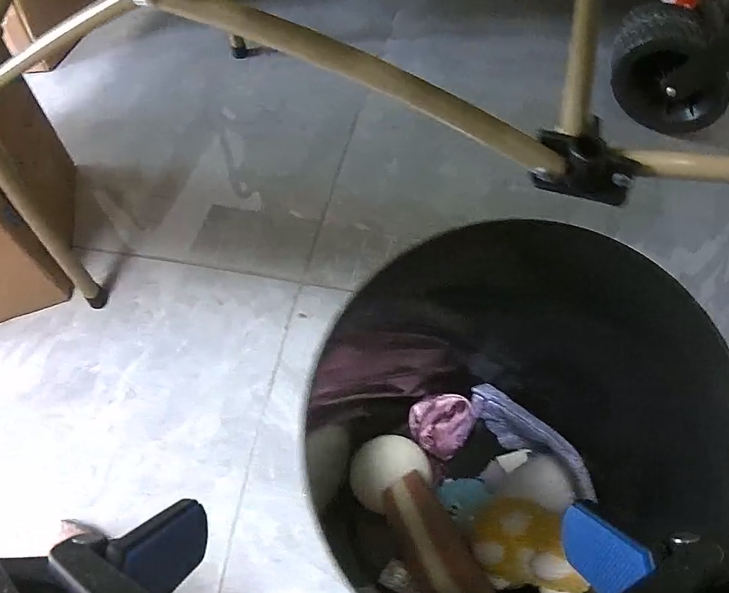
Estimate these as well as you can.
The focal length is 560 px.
whats closer to the camera the surface at (707, 510) or the surface at (112, 277)
Answer in a sentence.
Answer:
It's the surface at (707, 510).
Find the distance between the wheeled black cart located at (672, 70) and the camera. Tell me briefly.
Answer:
Maybe 23.4 inches.
Find out if the black round trash bin located at (616, 317) is farther than 8 inches from the camera
Reply YES or NO.
Answer:
YES
